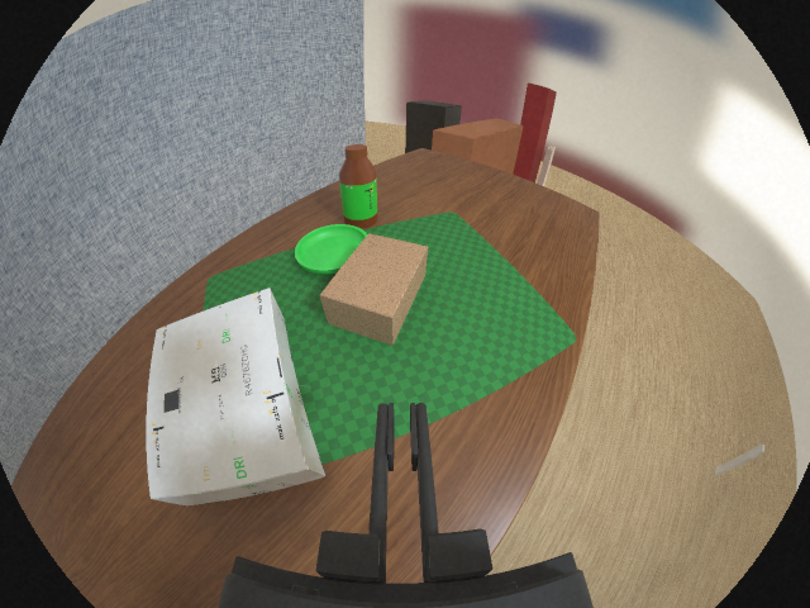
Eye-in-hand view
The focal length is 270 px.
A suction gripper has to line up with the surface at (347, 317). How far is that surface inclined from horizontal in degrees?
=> 90
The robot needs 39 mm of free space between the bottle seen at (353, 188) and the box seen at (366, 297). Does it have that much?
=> Yes.
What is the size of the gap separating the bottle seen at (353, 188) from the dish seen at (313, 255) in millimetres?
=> 16
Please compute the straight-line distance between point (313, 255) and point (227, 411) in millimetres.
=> 229
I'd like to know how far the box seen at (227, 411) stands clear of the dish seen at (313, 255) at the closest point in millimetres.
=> 65
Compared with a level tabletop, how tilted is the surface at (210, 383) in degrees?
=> 0
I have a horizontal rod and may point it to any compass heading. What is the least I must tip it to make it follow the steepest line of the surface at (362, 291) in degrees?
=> 0
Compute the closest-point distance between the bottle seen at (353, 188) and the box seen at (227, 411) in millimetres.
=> 179
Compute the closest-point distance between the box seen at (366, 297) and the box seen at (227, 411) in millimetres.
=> 44
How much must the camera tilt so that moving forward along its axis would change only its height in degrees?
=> 41
